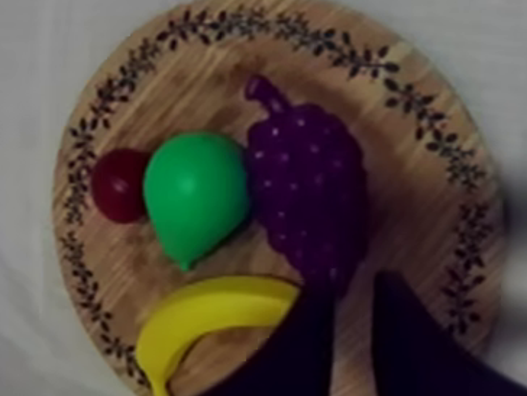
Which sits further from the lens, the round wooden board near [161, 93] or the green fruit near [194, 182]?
The round wooden board
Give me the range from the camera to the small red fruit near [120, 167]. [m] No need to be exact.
About 0.34 m
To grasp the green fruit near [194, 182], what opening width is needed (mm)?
About 60 mm
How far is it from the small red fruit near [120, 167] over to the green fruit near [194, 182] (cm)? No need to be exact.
About 6 cm
